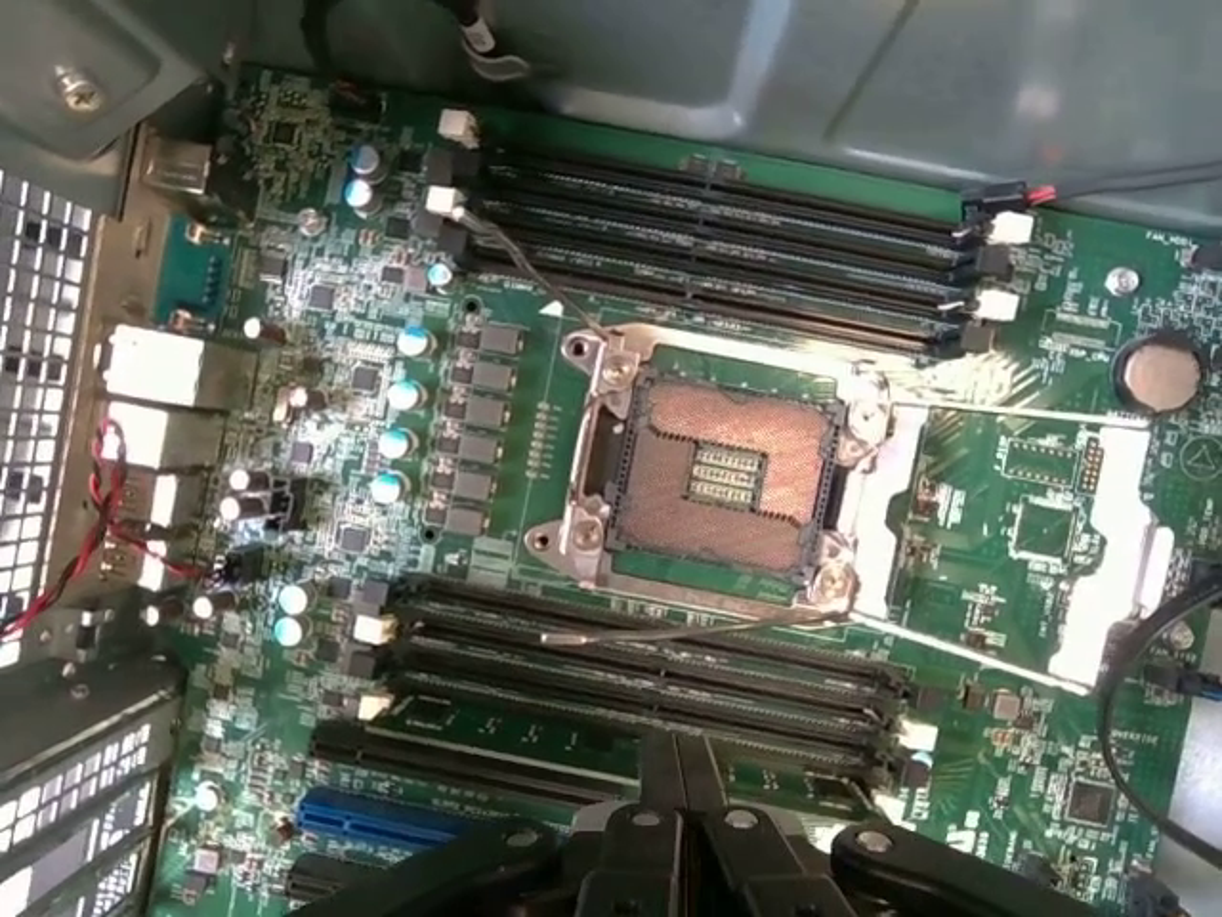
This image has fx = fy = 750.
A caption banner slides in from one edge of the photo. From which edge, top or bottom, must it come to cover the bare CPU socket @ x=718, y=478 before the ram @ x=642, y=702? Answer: top
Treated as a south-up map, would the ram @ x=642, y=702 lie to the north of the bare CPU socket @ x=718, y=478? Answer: yes
